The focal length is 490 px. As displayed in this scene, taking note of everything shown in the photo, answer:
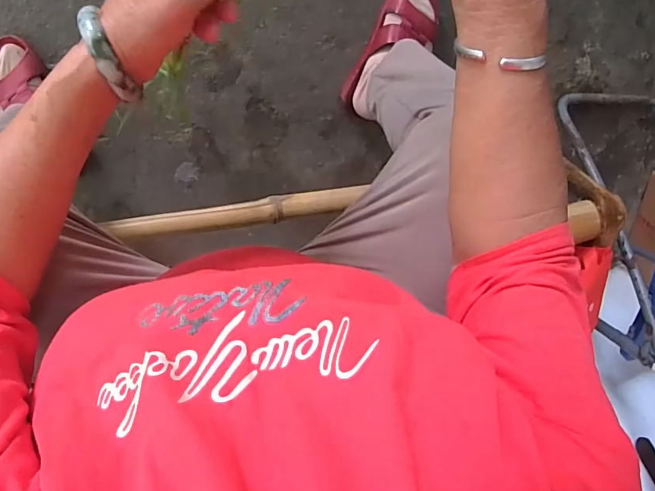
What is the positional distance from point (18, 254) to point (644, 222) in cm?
143.3

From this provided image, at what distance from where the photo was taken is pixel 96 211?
0.758 m

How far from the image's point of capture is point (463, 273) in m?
0.353

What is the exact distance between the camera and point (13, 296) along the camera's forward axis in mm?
261

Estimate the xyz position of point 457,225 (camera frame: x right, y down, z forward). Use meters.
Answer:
(0.097, -0.013, 0.350)

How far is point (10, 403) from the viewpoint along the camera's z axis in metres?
0.217

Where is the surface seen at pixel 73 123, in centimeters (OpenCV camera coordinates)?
(-14.9, -7.2, 25.3)

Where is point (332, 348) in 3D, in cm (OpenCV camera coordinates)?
(0.4, 5.5, 25.7)

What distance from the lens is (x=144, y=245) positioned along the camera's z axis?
832 millimetres

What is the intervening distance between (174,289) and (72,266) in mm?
151

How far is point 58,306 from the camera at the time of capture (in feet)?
1.139

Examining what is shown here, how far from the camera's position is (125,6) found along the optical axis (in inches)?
9.29

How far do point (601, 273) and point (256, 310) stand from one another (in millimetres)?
632

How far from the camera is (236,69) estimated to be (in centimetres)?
69.2

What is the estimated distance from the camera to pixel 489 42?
0.267 meters
